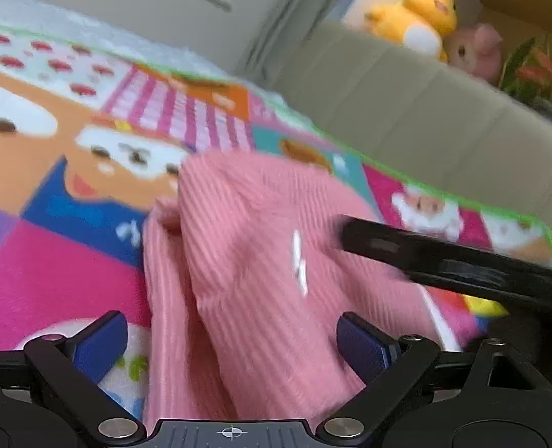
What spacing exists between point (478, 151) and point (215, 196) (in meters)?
0.611

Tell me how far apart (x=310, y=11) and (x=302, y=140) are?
131.9 cm

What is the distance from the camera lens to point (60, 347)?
84 millimetres

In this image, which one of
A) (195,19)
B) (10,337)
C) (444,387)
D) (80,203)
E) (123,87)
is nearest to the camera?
(444,387)

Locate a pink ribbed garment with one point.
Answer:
(255, 275)

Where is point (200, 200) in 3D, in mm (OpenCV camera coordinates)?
(-31, -10, 157)

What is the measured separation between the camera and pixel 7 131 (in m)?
0.205

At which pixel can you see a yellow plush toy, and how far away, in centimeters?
(419, 16), 103.6 centimeters

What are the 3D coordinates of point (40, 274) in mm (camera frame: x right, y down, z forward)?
(-97, 21, 138)

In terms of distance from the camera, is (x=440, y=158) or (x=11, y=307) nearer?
(x=11, y=307)

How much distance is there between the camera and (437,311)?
1.215 feet

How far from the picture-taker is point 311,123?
96.0 cm

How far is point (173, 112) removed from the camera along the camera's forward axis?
40.3cm

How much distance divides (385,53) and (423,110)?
221 millimetres

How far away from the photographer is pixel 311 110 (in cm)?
99.7

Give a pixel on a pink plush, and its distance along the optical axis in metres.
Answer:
(478, 49), 1.077 metres

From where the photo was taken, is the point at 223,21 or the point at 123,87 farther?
the point at 223,21

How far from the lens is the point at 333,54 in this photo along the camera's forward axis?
3.272 ft

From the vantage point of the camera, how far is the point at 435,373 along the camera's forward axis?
0.085 m

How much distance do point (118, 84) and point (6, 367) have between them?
0.389 m
